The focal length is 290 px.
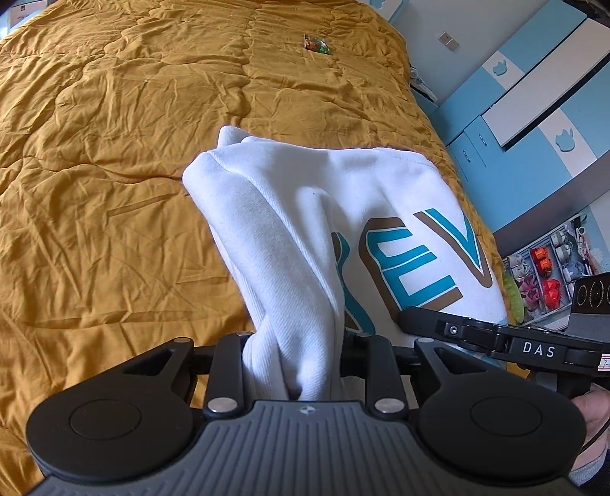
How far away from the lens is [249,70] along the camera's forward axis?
1.791 ft

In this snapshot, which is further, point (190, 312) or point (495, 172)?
point (495, 172)

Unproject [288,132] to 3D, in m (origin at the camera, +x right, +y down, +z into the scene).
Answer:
(-0.032, -0.218, 0.478)

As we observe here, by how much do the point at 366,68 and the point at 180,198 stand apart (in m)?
1.047

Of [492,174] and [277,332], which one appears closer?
[277,332]

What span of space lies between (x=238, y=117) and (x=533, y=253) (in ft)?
6.305

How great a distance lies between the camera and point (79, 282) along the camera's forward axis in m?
0.224

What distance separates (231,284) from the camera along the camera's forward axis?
1.011ft

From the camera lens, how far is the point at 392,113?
81.3 cm

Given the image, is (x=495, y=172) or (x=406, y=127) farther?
(x=495, y=172)

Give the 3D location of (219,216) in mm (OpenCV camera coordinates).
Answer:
(-35, -15, 111)

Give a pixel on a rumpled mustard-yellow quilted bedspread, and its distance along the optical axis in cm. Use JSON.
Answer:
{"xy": [114, 160], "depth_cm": 30.3}

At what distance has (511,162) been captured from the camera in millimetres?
1364

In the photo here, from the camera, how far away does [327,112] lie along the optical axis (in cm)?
56.1

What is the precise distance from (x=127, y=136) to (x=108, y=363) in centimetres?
31.1

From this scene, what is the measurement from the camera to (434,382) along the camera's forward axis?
0.070 metres

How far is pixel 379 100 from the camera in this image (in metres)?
0.811
